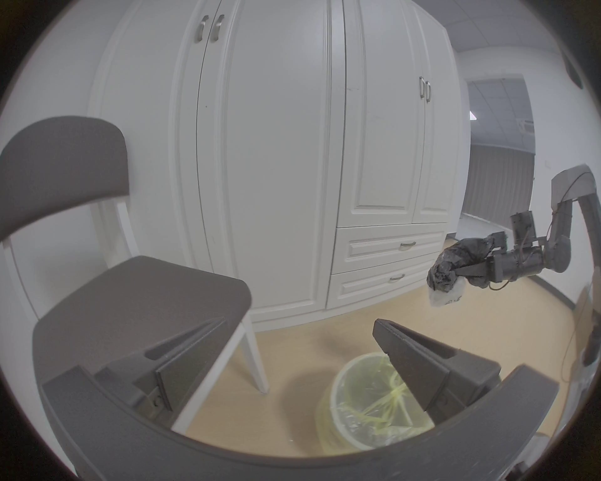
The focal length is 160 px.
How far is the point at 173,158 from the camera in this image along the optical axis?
1.019 ft

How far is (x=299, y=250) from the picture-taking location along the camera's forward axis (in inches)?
20.38

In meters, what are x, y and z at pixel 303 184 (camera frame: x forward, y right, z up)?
(0.439, 0.010, 0.158)

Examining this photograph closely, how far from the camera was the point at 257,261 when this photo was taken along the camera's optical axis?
1.600ft

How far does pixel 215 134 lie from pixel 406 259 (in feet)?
2.94

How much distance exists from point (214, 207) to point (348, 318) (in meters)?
0.72

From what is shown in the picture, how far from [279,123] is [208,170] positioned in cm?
21.7

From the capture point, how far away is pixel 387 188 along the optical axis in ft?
1.73

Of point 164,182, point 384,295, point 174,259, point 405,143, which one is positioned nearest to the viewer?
point 164,182

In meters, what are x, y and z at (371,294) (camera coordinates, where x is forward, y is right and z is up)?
(0.724, 0.347, -0.257)

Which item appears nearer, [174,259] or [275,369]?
[174,259]

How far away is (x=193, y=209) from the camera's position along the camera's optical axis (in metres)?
0.38

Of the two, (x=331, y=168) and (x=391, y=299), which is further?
(x=391, y=299)

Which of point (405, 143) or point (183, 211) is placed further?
point (405, 143)

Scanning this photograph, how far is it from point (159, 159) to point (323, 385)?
2.684 ft

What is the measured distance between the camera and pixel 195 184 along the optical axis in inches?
13.91

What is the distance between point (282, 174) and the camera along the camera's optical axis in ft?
1.35

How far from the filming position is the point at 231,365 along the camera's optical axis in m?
0.47

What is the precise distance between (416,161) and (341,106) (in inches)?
15.22

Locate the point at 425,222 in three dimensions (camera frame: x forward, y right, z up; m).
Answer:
(0.661, 0.610, 0.092)

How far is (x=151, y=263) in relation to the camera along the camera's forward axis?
282mm

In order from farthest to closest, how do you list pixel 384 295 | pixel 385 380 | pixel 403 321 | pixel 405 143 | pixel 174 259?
pixel 384 295 > pixel 403 321 > pixel 405 143 > pixel 174 259 > pixel 385 380

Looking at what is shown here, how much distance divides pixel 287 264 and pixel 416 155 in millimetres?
654
